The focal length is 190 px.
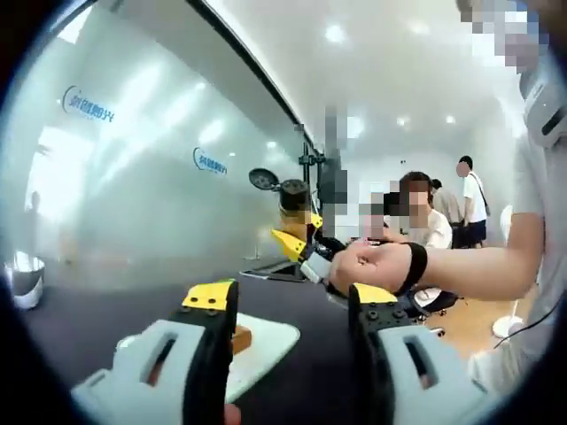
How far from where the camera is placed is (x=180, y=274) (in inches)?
24.25

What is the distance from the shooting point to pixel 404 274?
0.509 feet

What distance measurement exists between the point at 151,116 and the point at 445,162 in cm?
376.3

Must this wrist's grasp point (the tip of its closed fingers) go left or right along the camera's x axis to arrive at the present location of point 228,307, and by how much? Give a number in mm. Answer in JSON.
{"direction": "left", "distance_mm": 27}

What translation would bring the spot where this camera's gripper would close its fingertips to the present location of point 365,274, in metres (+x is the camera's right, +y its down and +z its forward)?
(0.078, 0.017, 0.040)

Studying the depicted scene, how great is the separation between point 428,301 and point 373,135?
88.59 inches

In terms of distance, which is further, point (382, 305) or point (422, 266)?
point (422, 266)

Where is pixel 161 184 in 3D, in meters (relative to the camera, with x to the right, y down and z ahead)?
(-0.468, -0.077, 0.573)

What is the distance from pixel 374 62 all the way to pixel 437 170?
2.323m

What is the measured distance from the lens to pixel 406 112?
1.731m

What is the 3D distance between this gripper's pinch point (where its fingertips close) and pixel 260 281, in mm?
653

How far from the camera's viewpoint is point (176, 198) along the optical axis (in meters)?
0.641

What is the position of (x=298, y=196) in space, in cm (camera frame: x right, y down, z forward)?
(1.1, -1.1, 22.4)

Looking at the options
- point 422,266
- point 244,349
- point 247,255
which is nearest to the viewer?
point 422,266

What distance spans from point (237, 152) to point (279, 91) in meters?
0.929

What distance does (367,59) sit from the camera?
1.128 meters

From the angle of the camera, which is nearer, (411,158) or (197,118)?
(197,118)

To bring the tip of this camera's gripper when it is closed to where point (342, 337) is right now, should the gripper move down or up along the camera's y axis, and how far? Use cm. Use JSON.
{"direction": "down", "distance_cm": 17.2}

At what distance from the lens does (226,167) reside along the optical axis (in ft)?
3.091

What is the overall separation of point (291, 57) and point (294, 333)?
1703 millimetres

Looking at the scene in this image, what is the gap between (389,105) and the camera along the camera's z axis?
1698mm

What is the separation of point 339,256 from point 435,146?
10.869ft

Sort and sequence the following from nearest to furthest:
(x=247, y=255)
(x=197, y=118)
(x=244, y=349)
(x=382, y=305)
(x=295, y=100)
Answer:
(x=382, y=305)
(x=244, y=349)
(x=197, y=118)
(x=247, y=255)
(x=295, y=100)

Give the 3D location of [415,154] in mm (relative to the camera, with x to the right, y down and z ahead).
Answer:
(2206, -883, 2615)

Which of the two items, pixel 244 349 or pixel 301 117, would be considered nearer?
pixel 244 349

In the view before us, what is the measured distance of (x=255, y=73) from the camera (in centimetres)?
124.9

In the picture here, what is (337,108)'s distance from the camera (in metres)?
1.868
